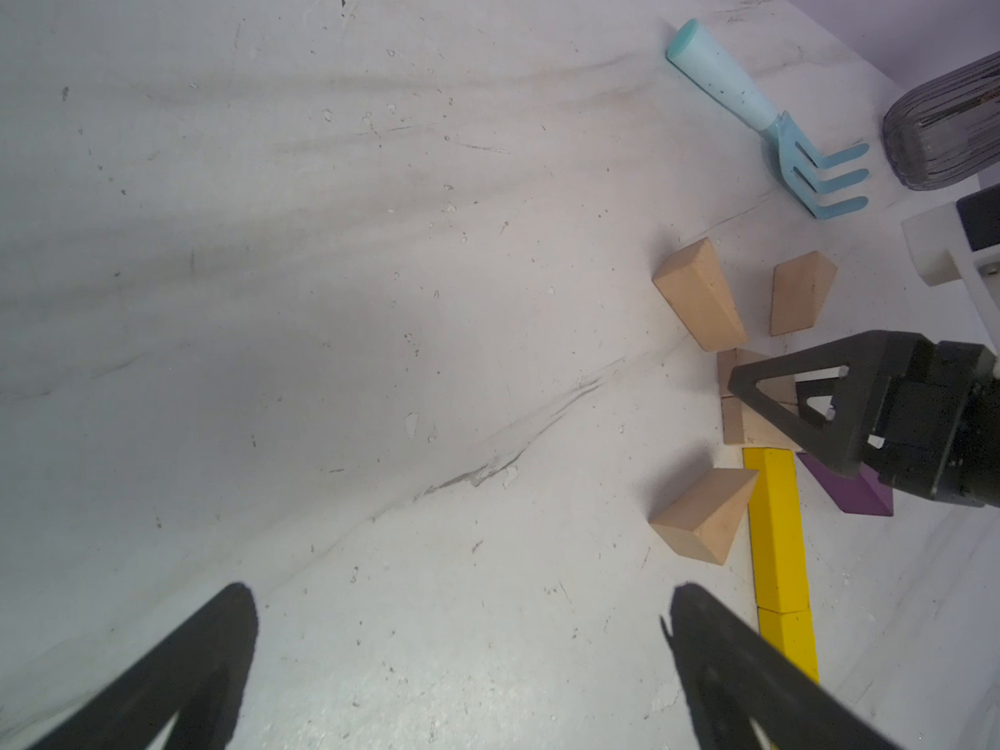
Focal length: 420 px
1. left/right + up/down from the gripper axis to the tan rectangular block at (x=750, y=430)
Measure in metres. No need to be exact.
right 0.18 metres, down 0.07 metres
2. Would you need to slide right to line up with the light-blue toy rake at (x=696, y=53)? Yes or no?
yes
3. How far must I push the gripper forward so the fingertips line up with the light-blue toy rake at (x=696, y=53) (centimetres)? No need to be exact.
31 centimetres
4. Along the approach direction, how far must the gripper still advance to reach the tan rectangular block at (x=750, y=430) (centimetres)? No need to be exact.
16 centimetres
